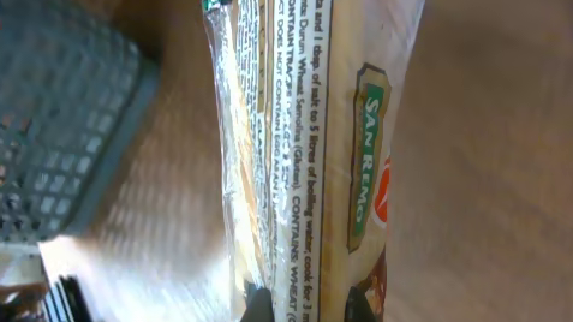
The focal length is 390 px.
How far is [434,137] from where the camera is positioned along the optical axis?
33.4 centimetres

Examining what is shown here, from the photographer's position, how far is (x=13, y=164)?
0.536 m

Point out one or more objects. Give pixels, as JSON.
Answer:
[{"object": "pasta packet", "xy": [285, 133]}]

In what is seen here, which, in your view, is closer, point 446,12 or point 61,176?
point 446,12

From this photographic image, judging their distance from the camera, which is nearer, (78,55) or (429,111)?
(429,111)

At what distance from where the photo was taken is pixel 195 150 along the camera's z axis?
53.3cm

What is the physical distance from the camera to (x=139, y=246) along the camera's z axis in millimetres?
552

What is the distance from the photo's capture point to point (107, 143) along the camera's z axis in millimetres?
621

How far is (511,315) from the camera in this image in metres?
0.265

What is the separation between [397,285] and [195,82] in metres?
0.403

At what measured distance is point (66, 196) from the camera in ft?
2.004

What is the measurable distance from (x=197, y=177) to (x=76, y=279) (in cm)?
30.1

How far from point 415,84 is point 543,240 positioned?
17.1cm

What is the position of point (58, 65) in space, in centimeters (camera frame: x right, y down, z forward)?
(-29.5, -12.3, 51.9)

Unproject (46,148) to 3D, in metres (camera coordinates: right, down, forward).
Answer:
(-0.333, -0.017, 0.556)

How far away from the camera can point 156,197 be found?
0.558m

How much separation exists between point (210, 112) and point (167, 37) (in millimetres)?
207

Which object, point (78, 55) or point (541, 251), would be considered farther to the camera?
point (78, 55)
